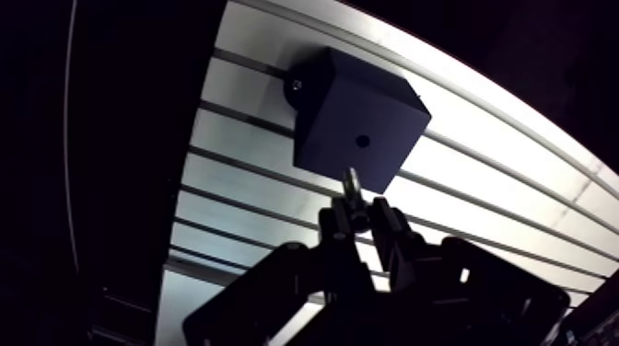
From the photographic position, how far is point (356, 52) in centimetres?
27.2

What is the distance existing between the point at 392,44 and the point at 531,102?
0.186 meters

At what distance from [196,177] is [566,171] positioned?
428 millimetres

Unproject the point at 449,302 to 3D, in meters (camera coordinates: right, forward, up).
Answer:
(0.042, 0.087, -0.035)

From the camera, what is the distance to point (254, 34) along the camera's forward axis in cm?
26.3

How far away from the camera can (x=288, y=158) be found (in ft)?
1.097

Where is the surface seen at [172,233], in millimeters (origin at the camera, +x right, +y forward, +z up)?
(-146, 397, -67)

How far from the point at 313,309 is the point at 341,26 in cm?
37.3

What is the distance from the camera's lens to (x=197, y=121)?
311mm

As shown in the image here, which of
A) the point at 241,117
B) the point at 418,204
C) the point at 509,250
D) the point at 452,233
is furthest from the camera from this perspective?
the point at 509,250

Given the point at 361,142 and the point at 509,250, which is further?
the point at 509,250

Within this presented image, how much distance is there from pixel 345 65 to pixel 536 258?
0.434 metres

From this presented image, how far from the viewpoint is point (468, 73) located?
10.92 inches

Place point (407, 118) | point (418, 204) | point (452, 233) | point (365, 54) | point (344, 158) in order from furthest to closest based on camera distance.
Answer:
point (452, 233), point (418, 204), point (365, 54), point (344, 158), point (407, 118)

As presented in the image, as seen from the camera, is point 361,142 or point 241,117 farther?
point 241,117

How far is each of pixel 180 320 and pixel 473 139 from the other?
47.8 centimetres

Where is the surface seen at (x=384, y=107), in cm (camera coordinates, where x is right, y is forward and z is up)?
(5.8, 22.5, 4.6)

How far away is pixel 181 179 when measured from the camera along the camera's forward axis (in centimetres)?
35.4

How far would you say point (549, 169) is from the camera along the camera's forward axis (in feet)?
1.099

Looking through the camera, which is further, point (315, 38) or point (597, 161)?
point (597, 161)

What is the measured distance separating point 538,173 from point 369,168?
242 millimetres

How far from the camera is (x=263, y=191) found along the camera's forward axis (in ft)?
1.176

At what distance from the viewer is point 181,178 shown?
350 mm
